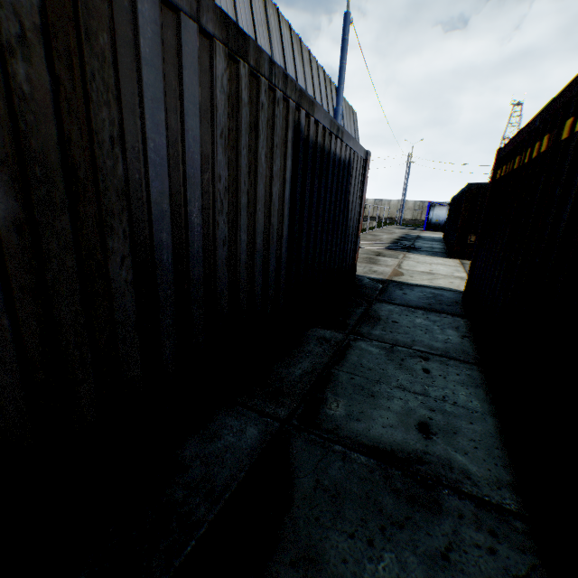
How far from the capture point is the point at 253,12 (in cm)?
1250

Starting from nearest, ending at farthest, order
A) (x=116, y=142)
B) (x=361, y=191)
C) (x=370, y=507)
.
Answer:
(x=116, y=142)
(x=370, y=507)
(x=361, y=191)

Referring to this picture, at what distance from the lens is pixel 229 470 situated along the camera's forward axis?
197 centimetres

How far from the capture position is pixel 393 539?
1.61 meters

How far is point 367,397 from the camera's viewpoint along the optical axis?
2.81 metres

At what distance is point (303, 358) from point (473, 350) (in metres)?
2.38

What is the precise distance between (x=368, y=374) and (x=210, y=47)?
10.6 ft

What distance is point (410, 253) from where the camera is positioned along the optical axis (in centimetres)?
1302

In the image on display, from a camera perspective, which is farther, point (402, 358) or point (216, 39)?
point (402, 358)

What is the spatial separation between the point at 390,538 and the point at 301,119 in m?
3.79

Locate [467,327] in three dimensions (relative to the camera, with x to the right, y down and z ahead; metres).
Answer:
(2.93, 0.63, 4.75)

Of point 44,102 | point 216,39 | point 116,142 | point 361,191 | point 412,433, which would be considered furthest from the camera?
point 361,191

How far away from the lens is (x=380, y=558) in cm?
152

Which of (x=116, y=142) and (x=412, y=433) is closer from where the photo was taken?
(x=116, y=142)

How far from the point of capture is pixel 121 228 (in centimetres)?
162

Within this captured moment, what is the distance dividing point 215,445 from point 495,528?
6.03ft

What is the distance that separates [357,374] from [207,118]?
279 cm

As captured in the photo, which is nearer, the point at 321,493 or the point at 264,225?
the point at 321,493

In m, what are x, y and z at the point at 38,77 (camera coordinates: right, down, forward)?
(-1.03, -0.87, 1.19)

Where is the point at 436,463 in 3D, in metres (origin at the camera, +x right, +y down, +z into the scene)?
(1.08, 1.28, 2.12)

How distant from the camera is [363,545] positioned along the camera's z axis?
5.17 feet

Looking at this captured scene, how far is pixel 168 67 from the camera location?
1729mm

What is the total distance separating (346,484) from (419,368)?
1.93m
